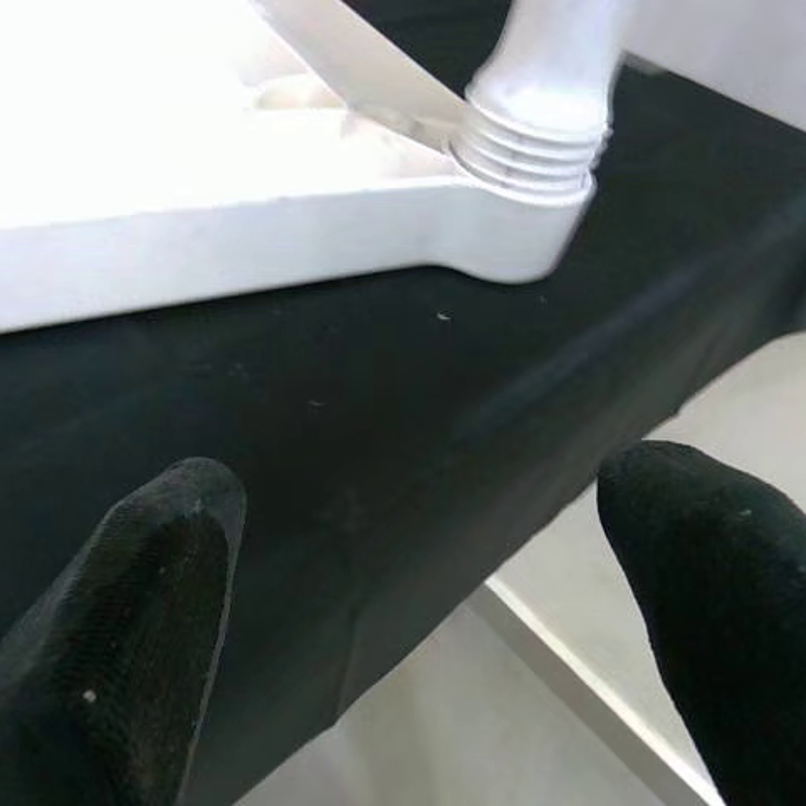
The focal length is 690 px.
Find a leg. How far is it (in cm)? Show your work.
Location: (541, 128)
Opposite edges: (478, 74), (610, 106)
Size in the image = √((610 − 478)² + (106 − 74)²) = 136 px
True size ≈ 5.2 cm
Depth = focal length × true size ÷ size in the image = 690 × 5.2 ÷ 136 = 26.4 cm
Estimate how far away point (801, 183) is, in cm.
47.9
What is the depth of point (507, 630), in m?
0.972
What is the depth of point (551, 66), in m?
0.238
